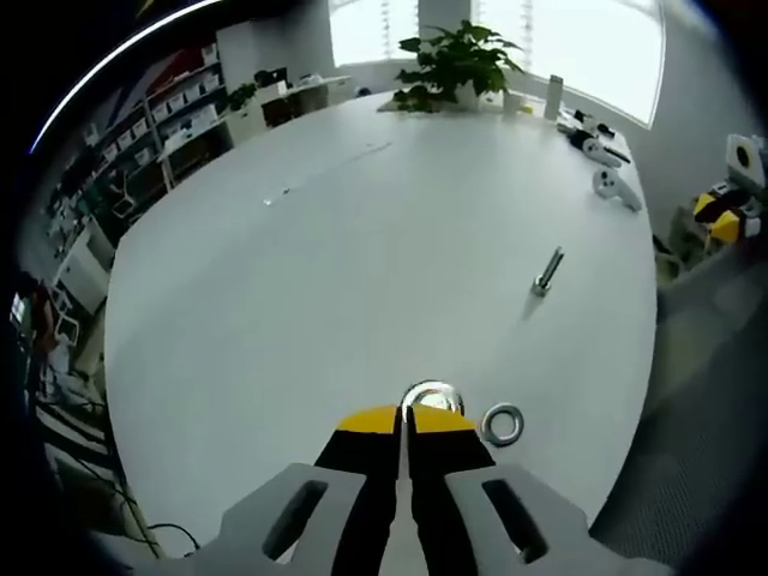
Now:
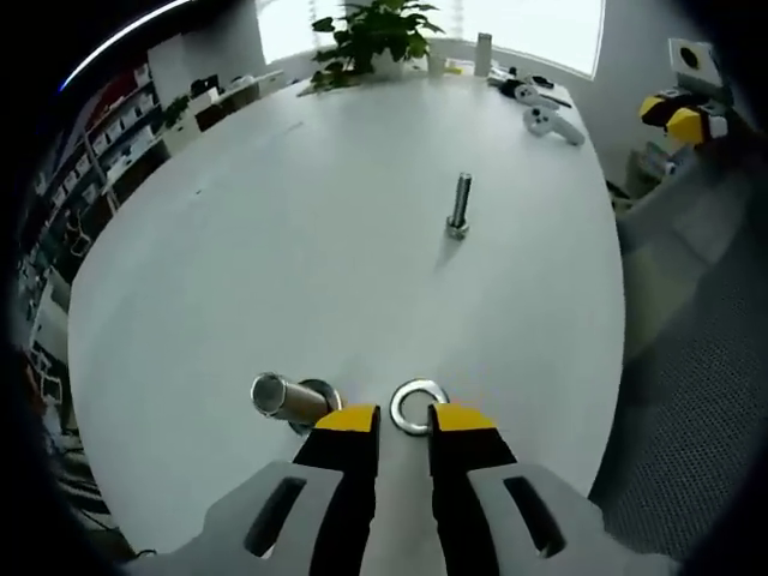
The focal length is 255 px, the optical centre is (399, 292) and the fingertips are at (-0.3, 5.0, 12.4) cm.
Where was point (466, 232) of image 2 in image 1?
[547, 291]
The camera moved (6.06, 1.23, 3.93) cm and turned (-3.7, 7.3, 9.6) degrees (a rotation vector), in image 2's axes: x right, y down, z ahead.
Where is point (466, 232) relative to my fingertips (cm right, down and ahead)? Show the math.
Match in image 1: (547, 291)
Lens distortion: too large to triangulate
Depth ≈ 20.9 cm
Right of the camera ≈ 5.7 cm
Down from the camera ≈ -5.2 cm
Offset = (right, down, depth) - fingertips = (5.7, -5.2, 20.9) - (-0.3, 5.0, 12.4) = (6.0, -10.2, 8.5) cm
Between the fingers? no
